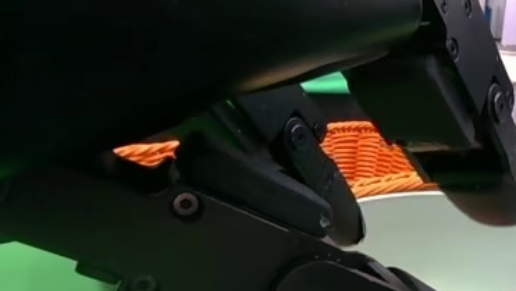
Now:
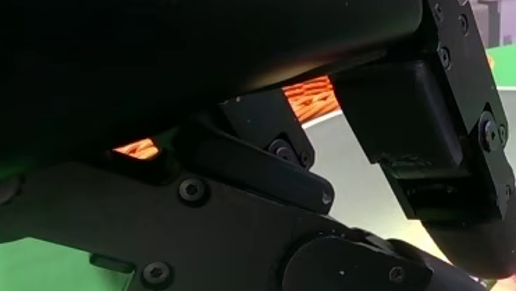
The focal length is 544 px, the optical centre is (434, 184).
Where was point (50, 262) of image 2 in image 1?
out of view
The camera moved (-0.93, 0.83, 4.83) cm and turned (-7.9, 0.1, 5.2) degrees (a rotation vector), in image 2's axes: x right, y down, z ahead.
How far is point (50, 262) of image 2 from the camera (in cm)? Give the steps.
Same point in image 1: out of view, so can't triangulate
Estimated depth ≈ 32.6 cm
